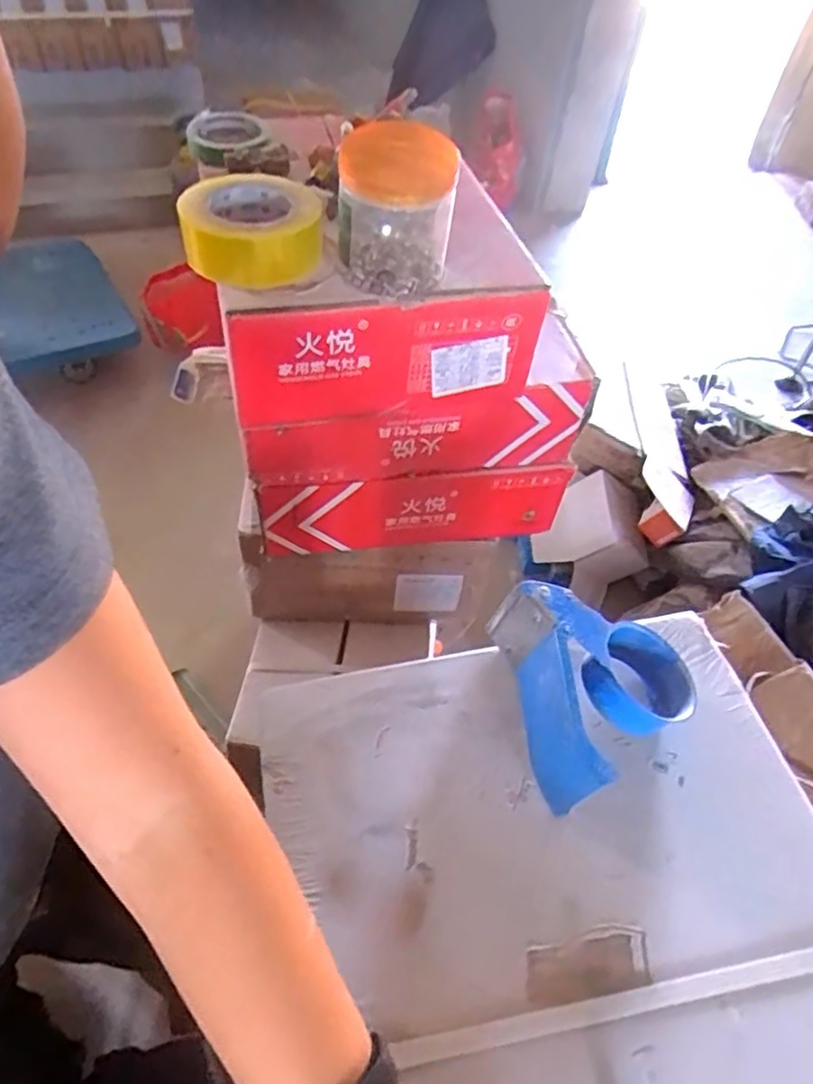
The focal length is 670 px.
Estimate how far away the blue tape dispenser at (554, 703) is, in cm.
48.4
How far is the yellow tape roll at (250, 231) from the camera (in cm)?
62.7
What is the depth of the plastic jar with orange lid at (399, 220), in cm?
59.4
